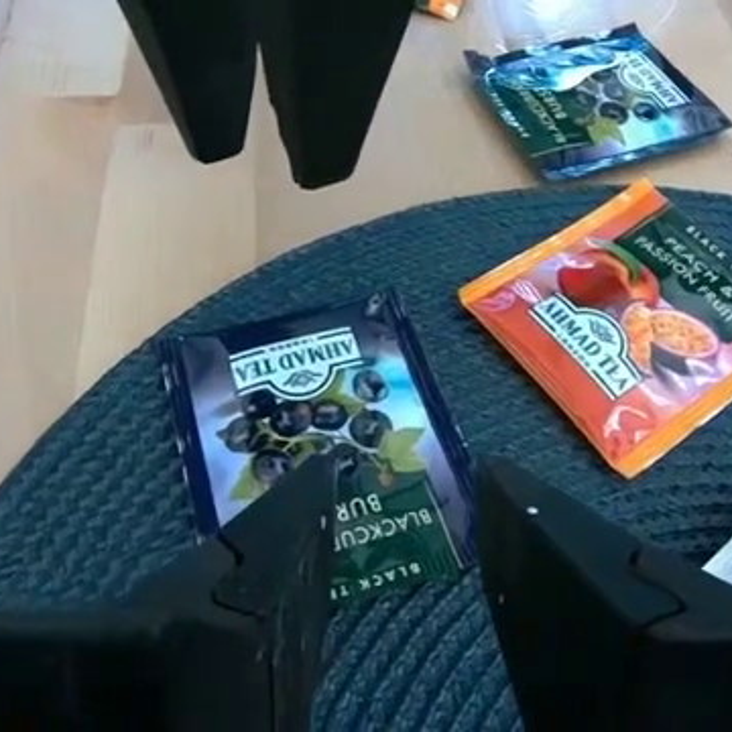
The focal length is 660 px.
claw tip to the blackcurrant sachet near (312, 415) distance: 5.2 centimeters
